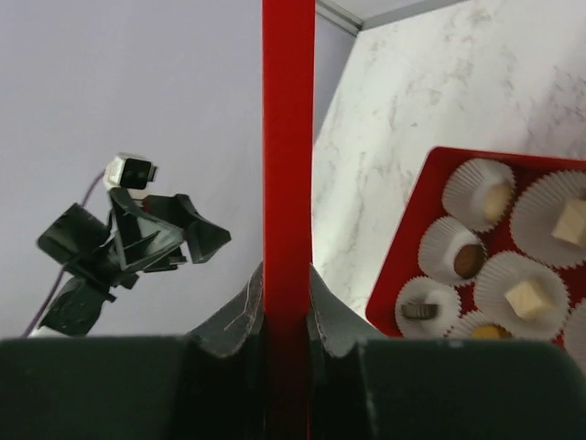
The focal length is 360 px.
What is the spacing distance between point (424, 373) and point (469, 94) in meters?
0.467

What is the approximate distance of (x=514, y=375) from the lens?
0.106ft

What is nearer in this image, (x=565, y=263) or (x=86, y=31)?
(x=565, y=263)

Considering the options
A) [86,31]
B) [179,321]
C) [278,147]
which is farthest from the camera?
[179,321]

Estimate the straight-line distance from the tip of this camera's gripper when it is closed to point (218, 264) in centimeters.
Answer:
72.8

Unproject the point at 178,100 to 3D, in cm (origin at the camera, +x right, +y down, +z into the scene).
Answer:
(-22.3, -23.8, 70.4)

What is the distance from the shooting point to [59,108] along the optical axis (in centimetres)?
64.2

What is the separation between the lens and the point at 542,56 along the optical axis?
35.0cm

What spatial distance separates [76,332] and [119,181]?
206mm

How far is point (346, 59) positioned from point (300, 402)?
80.7 centimetres

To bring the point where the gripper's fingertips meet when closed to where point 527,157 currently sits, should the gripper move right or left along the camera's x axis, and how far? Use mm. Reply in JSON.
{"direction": "right", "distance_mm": 189}

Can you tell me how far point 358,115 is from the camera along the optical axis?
2.087 feet

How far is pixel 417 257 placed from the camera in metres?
0.393

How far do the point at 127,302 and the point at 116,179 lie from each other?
0.451m

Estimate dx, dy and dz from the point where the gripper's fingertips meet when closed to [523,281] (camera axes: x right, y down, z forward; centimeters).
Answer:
(19.6, 3.0, 14.8)

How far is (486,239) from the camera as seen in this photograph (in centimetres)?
33.5

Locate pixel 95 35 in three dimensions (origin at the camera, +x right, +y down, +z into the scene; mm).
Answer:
(-344, -327, 624)

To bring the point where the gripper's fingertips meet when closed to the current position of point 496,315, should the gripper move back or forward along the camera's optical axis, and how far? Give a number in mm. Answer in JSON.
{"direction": "forward", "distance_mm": 152}

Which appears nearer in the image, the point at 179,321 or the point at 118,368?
the point at 118,368

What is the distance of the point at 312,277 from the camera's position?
0.412 feet

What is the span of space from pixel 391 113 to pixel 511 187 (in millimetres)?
276

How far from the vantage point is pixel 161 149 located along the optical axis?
724mm

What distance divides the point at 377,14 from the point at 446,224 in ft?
1.582

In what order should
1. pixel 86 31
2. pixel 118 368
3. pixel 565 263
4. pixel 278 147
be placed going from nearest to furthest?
pixel 118 368, pixel 278 147, pixel 565 263, pixel 86 31

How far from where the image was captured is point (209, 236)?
0.442 meters

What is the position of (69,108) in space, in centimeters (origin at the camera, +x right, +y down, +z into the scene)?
(-40.5, -20.5, 64.6)
